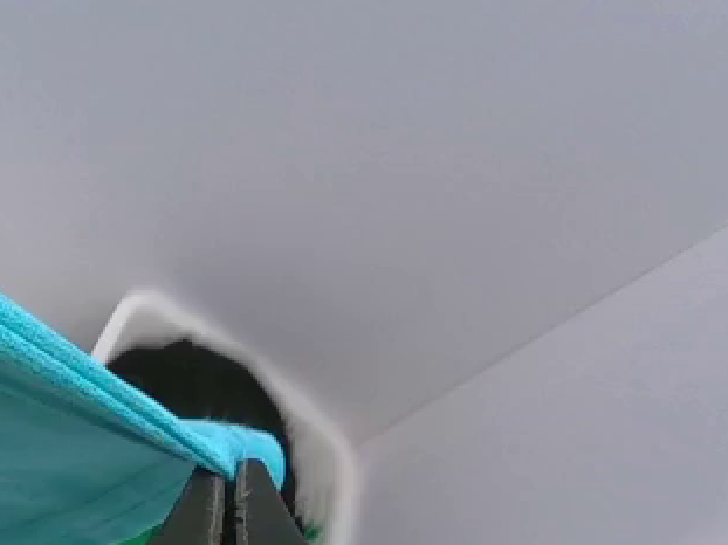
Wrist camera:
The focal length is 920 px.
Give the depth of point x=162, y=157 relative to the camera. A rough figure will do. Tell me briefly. About 695 mm from the camera.
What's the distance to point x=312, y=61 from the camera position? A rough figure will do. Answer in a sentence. That's 642 mm.
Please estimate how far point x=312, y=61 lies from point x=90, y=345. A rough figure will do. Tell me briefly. approx 350 mm
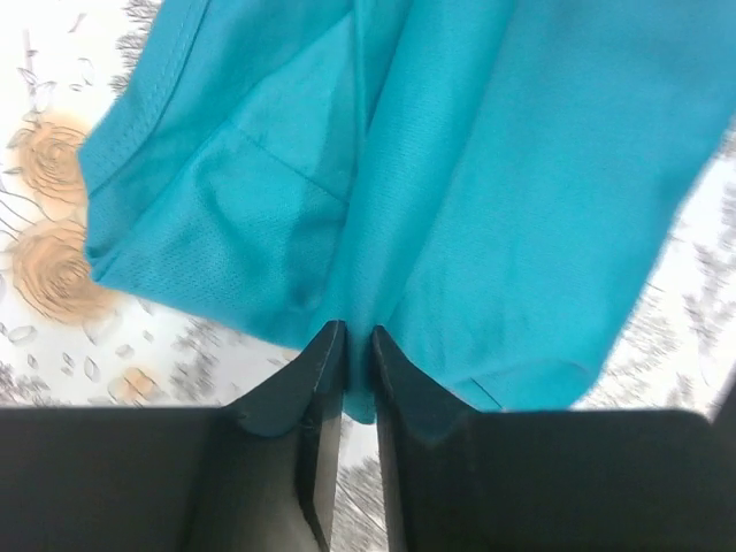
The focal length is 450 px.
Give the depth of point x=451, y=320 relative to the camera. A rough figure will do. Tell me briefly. About 193 mm from the camera.
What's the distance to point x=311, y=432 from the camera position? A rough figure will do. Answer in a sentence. That's 70 mm.
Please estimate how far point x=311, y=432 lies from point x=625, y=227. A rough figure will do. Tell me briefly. approx 200 mm
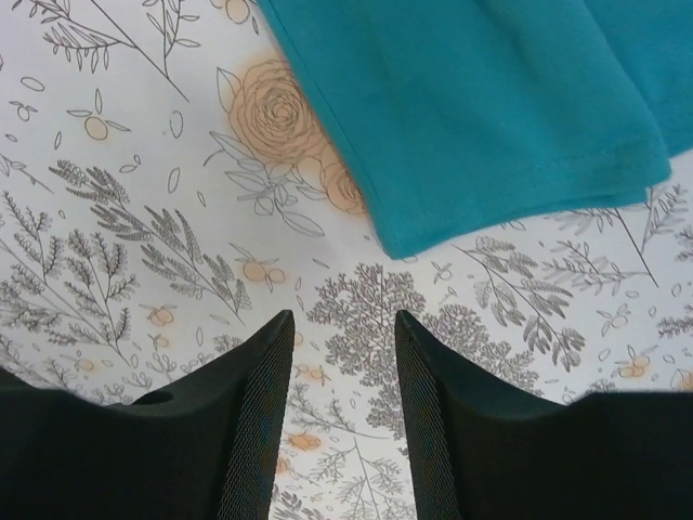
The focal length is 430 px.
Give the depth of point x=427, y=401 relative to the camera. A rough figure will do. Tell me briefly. About 90 mm from the camera.
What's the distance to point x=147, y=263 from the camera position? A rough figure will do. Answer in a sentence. That's 207 mm.
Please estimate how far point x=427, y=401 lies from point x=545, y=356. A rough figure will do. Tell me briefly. approx 172 mm
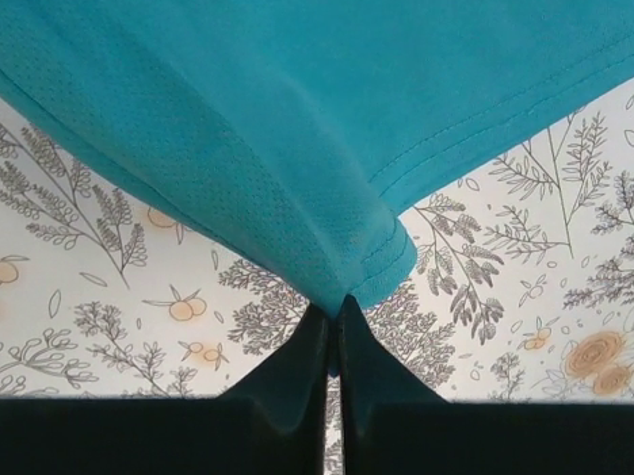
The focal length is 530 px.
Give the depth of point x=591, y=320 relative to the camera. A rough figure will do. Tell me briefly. About 295 mm from the camera.
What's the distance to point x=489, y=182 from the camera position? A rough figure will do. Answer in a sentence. That's 221 mm.
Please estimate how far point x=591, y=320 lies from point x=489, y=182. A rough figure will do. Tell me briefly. approx 132 mm
